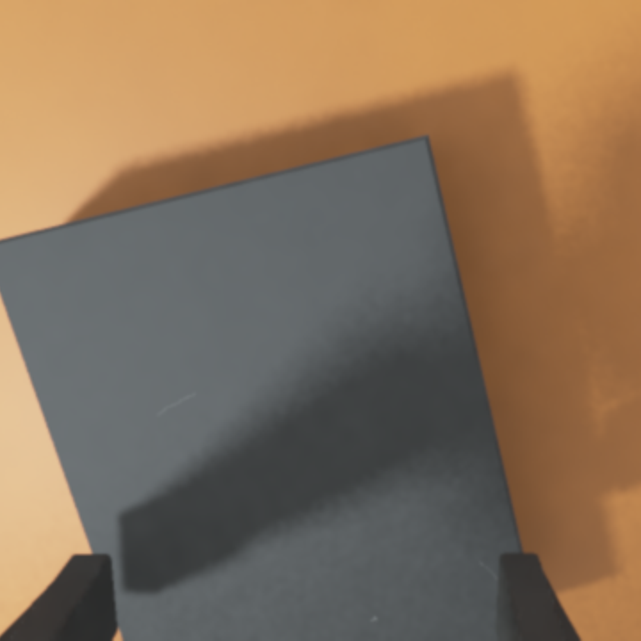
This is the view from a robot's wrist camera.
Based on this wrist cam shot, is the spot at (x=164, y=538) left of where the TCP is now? yes
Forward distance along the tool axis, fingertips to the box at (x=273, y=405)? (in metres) 0.009 metres
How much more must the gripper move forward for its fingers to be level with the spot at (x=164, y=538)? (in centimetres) 1.0 centimetres
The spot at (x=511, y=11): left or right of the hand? right
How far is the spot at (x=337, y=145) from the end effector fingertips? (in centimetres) 9.5 centimetres
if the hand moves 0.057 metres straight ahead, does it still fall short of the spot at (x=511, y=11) no
